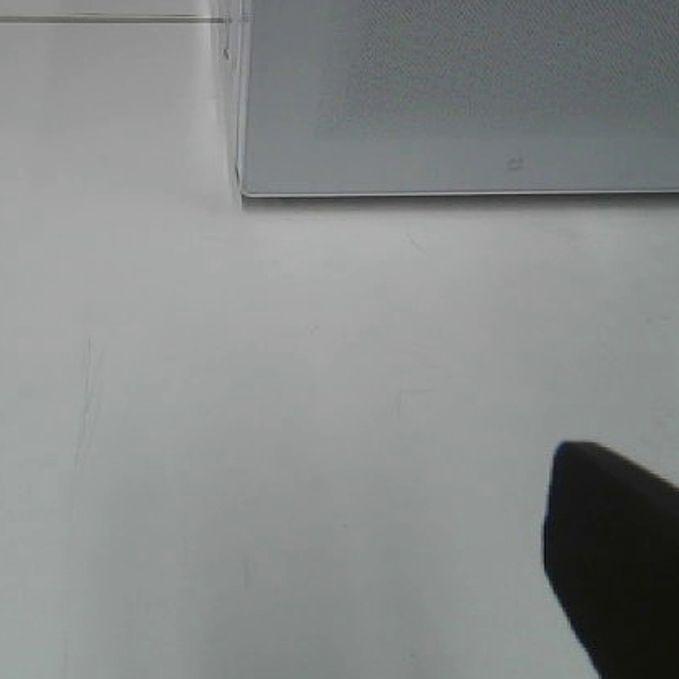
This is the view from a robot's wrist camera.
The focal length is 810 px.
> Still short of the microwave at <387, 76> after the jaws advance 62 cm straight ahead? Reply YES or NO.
NO
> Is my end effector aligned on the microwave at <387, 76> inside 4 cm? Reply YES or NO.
NO
